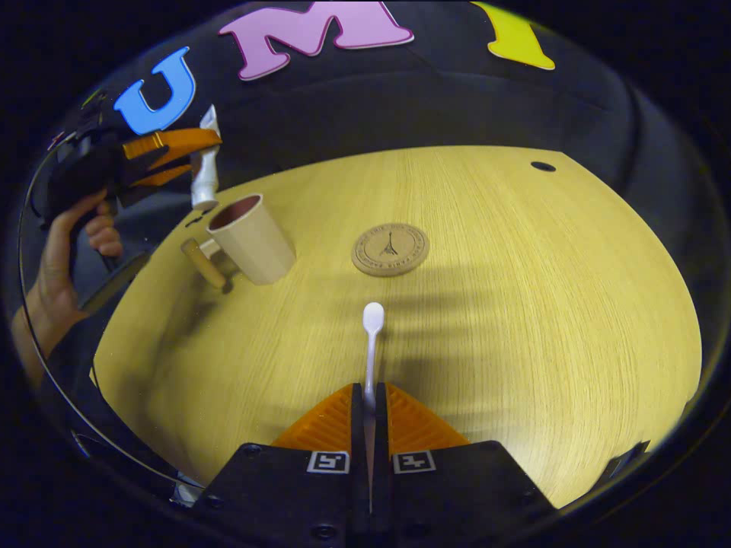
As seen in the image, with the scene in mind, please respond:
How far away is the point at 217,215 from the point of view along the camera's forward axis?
25.3 cm

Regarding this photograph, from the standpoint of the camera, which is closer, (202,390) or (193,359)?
(202,390)

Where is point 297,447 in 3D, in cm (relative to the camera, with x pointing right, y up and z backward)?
(-2.6, -7.7, -7.0)

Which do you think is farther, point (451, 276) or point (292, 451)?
point (451, 276)

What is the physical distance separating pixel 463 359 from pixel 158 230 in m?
1.075

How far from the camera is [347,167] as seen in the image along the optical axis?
0.490m

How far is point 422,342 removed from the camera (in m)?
0.183

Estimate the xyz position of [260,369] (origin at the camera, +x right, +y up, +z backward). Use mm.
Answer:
(-98, -101, -197)

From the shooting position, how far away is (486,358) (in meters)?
0.158

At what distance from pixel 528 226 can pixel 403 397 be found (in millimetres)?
258

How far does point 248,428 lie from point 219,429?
0.039 m

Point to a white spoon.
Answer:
(371, 342)

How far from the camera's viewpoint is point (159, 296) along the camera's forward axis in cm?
34.9

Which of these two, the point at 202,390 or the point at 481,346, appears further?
the point at 202,390

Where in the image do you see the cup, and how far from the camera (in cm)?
(251, 240), 23.7 cm

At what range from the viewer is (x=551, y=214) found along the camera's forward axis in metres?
0.247

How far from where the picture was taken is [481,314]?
18.5 cm

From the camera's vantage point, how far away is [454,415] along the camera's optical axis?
134 mm

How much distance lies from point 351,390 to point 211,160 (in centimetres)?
26.7
